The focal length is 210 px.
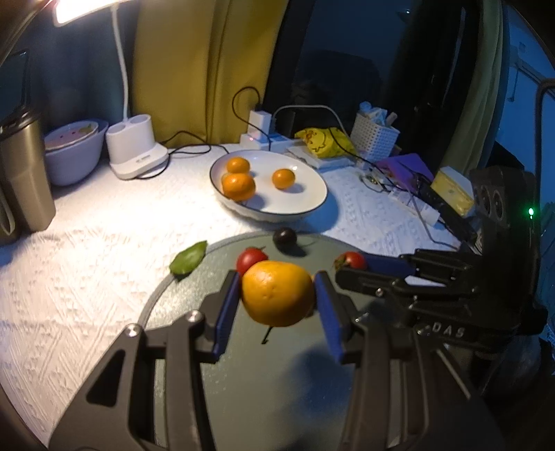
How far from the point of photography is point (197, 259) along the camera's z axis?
0.681ft

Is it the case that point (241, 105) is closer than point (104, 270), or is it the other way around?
point (104, 270)

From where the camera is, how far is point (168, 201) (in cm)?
26.6

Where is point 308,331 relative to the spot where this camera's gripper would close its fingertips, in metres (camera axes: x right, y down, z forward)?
(0.030, 0.064, 0.045)

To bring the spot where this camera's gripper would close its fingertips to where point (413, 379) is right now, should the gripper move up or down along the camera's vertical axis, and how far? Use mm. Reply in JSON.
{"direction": "down", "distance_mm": 17}

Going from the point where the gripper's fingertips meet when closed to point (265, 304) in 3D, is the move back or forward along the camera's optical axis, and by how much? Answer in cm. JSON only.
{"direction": "back", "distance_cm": 2.9}

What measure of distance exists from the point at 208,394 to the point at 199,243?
6.19 inches

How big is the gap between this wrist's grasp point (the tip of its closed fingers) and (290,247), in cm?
11.9

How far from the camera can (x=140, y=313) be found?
149 millimetres

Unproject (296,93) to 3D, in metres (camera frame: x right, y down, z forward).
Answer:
(0.055, -0.362, 0.507)

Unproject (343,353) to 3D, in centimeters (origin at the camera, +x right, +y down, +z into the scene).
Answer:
(2.4, 4.7, 6.3)

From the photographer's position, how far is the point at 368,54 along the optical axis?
1.660 feet

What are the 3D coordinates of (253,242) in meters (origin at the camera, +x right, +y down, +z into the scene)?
(-0.027, 0.022, 0.243)

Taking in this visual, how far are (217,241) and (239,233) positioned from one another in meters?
0.03

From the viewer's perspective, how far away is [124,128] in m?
0.26

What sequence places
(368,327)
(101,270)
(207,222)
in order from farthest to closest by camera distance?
1. (207,222)
2. (101,270)
3. (368,327)

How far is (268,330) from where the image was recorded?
166 millimetres

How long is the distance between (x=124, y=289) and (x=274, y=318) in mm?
157

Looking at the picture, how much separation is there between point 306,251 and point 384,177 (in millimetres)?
304

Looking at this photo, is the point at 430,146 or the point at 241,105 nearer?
the point at 241,105

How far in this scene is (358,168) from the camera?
1.565 feet

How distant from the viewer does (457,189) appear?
0.35 meters

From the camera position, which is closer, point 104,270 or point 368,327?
point 368,327

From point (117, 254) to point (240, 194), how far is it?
0.548ft

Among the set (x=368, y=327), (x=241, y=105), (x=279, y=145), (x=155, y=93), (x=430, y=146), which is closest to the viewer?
(x=368, y=327)

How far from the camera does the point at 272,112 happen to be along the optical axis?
0.48 metres

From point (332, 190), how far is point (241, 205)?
197 millimetres
